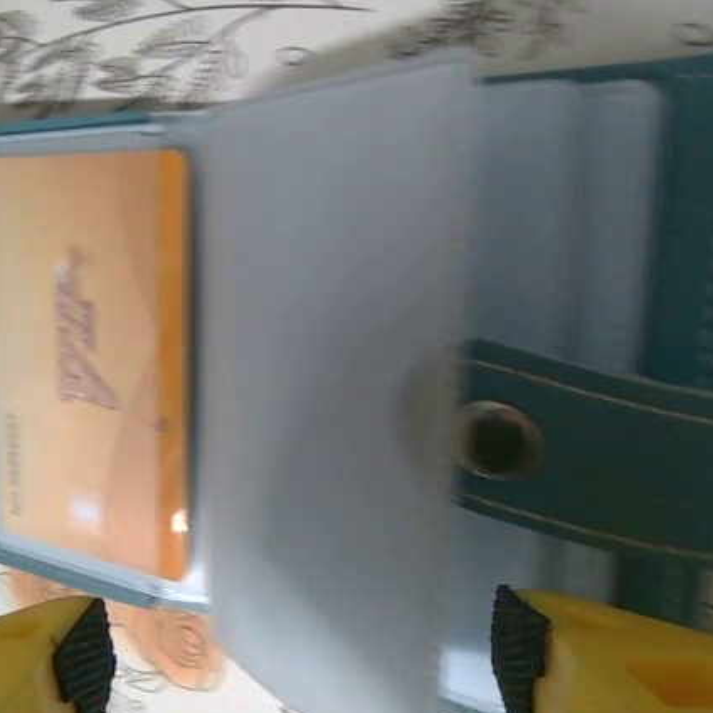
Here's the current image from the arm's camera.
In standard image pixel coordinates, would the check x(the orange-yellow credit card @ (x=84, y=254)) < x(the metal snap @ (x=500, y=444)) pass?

yes

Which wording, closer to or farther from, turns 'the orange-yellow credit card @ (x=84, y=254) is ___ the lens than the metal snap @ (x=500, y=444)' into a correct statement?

farther from

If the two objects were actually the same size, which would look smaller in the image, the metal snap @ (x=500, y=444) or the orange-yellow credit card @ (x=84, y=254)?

the orange-yellow credit card

